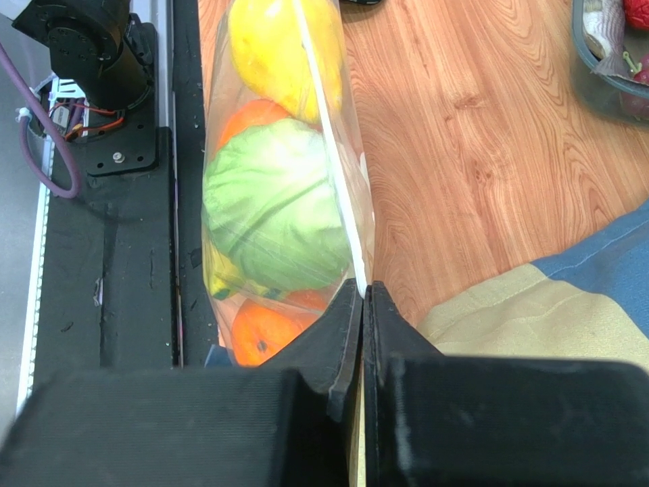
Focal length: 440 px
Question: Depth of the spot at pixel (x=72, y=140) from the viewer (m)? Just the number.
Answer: 0.477

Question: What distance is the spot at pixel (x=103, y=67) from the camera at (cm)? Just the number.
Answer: 41.8

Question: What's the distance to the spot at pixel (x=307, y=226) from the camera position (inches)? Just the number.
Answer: 7.7

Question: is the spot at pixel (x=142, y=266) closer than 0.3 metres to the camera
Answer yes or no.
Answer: no

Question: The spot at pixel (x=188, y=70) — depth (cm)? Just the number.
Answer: 51.4

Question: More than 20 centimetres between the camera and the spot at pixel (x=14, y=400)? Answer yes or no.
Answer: yes

